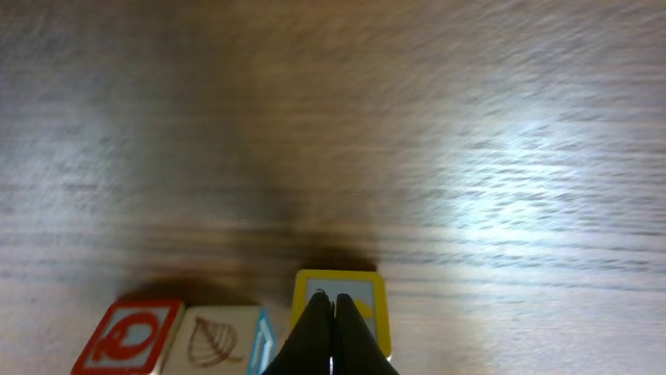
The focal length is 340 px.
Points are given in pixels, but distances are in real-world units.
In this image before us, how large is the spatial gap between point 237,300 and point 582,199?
0.122m

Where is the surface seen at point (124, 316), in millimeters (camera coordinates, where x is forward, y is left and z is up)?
(126, 77, -49)

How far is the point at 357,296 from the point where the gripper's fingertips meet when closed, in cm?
1.5

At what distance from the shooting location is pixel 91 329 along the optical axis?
147 mm

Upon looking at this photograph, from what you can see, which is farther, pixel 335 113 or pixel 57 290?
pixel 57 290

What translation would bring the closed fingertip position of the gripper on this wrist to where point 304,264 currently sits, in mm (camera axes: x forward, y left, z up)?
(23, 9, 8)

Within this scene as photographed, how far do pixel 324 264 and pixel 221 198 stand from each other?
4.2 centimetres

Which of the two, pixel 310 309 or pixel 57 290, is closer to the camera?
pixel 310 309

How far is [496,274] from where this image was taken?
0.389 feet

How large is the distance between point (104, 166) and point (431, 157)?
9.1 cm

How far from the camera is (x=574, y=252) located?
0.365 ft

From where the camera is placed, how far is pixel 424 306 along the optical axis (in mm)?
131

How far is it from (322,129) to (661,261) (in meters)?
0.123

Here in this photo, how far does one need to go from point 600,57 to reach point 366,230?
0.072m

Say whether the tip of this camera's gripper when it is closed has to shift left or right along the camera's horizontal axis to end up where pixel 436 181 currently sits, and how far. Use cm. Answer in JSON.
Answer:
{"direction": "right", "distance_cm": 3.0}

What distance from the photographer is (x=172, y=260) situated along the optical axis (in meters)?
0.118

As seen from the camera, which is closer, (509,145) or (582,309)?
(509,145)

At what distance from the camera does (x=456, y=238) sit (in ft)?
0.354

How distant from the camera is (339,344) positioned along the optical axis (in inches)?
2.63

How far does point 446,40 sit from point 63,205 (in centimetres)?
11.9

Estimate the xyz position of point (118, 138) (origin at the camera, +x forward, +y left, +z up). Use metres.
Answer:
(0.089, 0.056, 0.013)

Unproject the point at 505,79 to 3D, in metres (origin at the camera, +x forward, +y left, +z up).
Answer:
(0.078, -0.040, 0.025)

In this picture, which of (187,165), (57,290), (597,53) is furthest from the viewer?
(57,290)

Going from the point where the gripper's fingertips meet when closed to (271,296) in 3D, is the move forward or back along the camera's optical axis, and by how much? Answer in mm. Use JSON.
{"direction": "forward", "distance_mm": 34}

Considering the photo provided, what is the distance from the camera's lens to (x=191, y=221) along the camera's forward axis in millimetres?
107

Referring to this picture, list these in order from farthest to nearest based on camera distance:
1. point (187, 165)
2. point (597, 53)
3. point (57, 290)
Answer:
point (57, 290), point (187, 165), point (597, 53)

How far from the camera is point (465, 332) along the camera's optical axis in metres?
0.142
